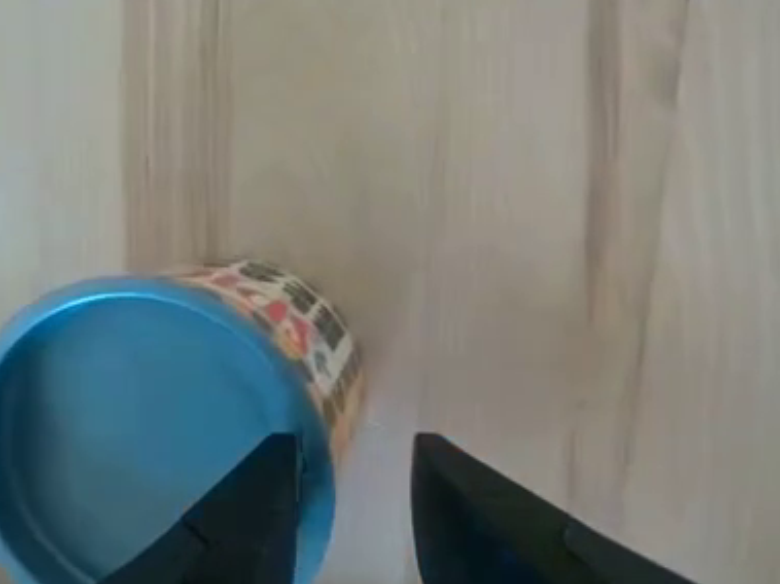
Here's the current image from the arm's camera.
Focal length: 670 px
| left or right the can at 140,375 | left |
